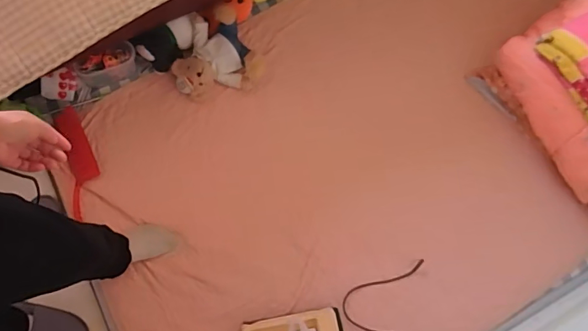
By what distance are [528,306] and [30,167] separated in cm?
133.6

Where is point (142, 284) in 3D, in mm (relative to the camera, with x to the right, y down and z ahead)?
(-431, 333, 1224)

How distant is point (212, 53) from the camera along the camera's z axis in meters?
1.338

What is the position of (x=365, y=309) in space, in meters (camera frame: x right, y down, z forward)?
(0.180, 0.385, 1.310)

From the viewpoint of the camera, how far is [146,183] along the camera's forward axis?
1.312m

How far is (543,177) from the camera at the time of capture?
1.519m

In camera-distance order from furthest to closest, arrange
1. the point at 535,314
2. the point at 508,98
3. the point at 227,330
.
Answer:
the point at 508,98 → the point at 535,314 → the point at 227,330

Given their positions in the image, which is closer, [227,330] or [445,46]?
[227,330]

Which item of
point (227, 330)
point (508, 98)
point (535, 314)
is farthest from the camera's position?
point (508, 98)

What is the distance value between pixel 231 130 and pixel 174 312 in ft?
1.850

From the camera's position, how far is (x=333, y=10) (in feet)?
5.031

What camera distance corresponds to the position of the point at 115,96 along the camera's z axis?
1.326 m

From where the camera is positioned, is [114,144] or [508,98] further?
[508,98]

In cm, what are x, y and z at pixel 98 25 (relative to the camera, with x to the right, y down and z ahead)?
(-45.8, -32.7, 94.5)

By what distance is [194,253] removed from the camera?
1255 millimetres

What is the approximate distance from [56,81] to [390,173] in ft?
3.638

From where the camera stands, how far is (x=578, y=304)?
133.4cm

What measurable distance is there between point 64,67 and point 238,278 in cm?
82.9

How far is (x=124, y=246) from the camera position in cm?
116.2

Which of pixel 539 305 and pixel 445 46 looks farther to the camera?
pixel 445 46

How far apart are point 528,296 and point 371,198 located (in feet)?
1.563

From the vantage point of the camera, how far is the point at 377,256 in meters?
1.376

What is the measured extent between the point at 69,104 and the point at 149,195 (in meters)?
0.392
